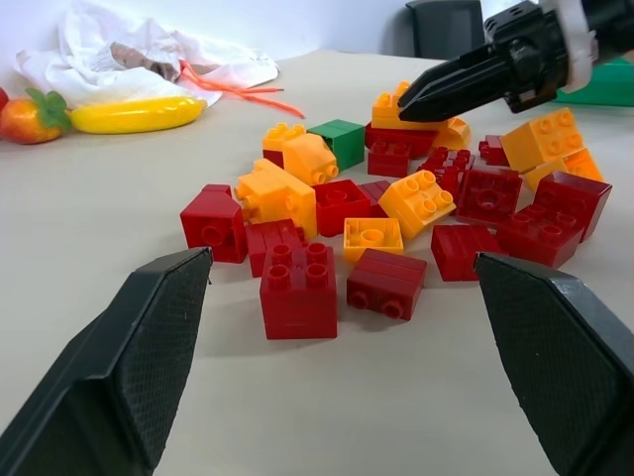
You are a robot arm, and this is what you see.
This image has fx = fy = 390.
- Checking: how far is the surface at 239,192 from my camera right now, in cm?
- The surface at 239,192 appears at a camera distance of 23.8 cm.
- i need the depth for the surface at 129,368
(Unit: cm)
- The depth of the surface at 129,368 is 5.9 cm.
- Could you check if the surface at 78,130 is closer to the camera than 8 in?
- No.
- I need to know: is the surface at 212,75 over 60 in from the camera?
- No.
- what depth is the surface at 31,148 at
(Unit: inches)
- The estimated depth of the surface at 31,148 from the camera is 16.5 in.
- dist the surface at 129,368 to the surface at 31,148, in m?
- The distance separating the surface at 129,368 and the surface at 31,148 is roughly 0.472 m.
